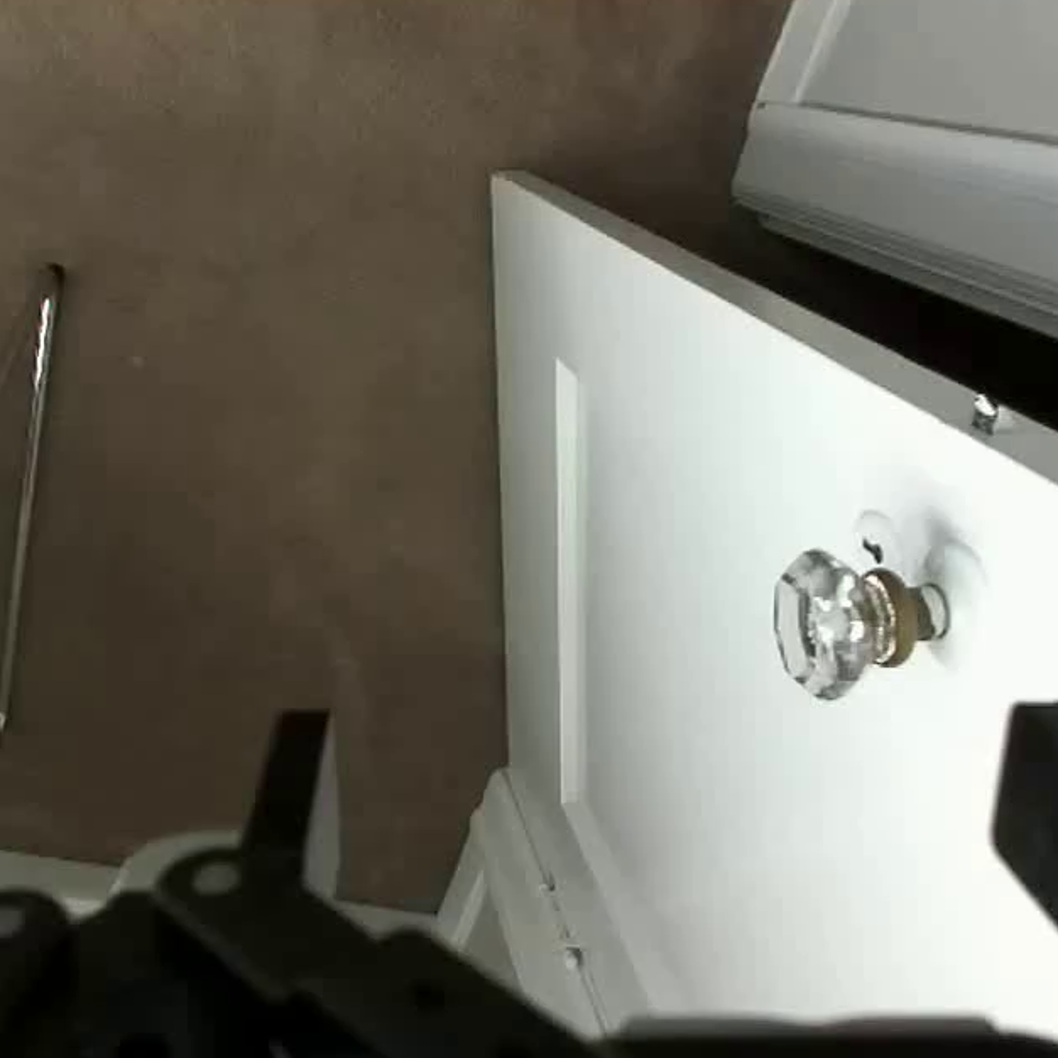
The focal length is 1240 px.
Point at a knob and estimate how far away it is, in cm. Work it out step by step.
Pixel: (856, 617)
Opposite edges: (775, 610), (911, 650)
Apparent span = √((911 − 775)² + (650 − 610)²) = 142 px
Real span ≈ 5.0 cm
Depth = focal length × real span / apparent span = 1240 × 5.0 / 142 = 43.7 cm
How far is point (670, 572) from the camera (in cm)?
81.4
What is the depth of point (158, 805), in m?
1.464
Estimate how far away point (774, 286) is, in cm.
132.8
